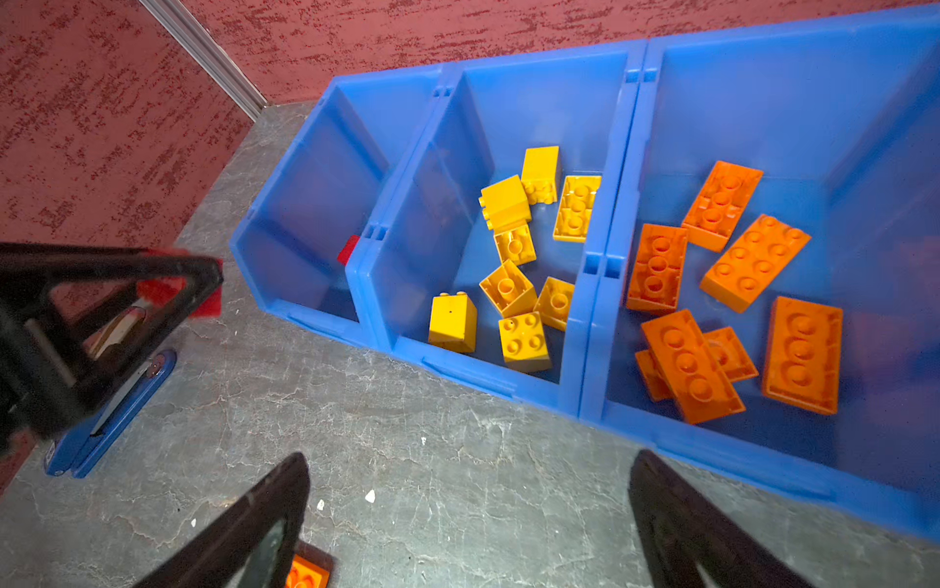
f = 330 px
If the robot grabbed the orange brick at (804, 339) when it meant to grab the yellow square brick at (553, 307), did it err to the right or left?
right
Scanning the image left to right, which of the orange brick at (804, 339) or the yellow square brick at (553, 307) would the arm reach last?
the orange brick
